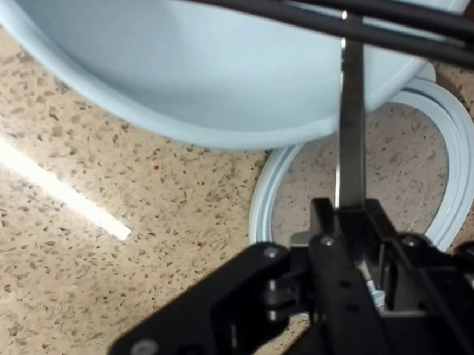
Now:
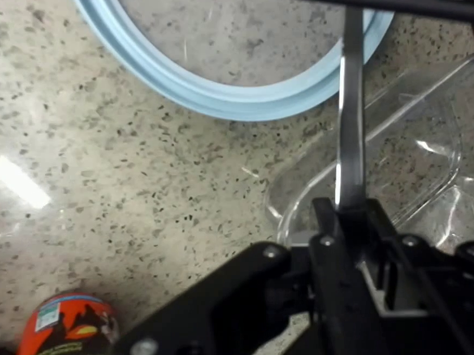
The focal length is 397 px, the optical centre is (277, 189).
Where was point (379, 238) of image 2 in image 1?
on the gripper
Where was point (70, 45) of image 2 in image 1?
hidden
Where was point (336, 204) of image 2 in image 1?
on the gripper
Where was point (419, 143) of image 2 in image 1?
hidden
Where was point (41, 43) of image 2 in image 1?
hidden
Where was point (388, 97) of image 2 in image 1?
hidden
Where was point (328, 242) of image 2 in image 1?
on the gripper
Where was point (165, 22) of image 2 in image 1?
hidden
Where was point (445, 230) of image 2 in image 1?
out of view
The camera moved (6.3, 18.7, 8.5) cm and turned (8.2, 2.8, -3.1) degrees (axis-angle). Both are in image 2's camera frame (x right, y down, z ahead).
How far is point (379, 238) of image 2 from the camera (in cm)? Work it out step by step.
Same point in image 1: it moves with the camera, so can't triangulate
Depth: about 14.1 cm
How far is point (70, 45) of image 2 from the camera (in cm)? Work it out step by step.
Same point in image 1: hidden, so can't triangulate
Depth: about 18.9 cm
